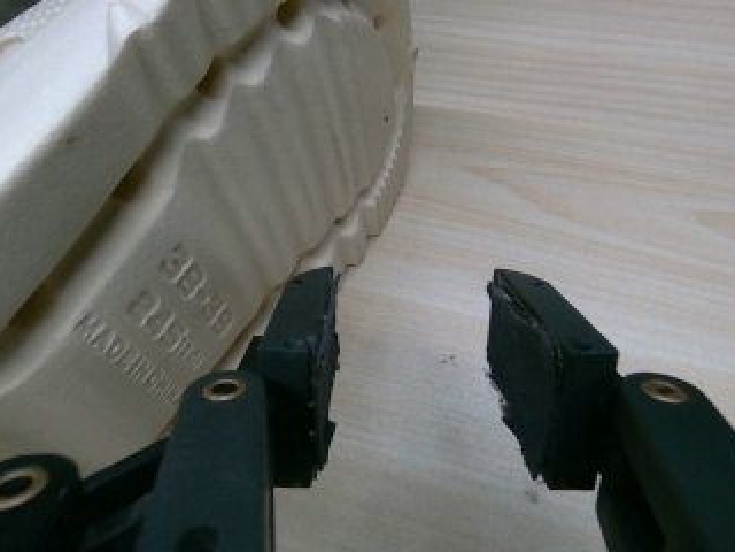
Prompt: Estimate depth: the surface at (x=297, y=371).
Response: 7.3 cm

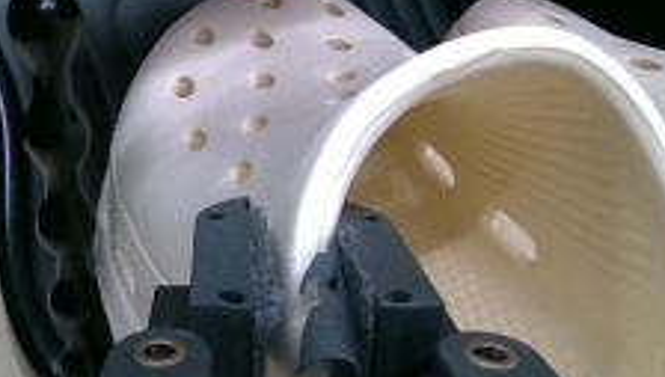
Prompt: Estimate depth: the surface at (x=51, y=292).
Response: 17.6 cm

